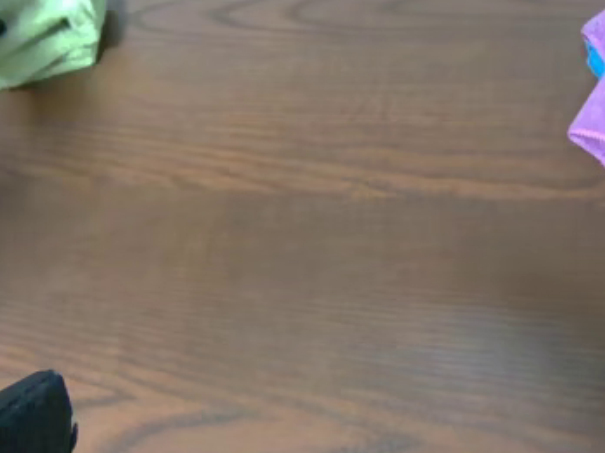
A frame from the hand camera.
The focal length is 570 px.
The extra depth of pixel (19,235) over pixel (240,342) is 11.3cm.
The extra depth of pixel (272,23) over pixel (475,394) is 26.2cm.
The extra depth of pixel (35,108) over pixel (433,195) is 18.5cm.
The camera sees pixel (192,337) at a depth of 41.2cm.
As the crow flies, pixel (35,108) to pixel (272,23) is 26.8cm.
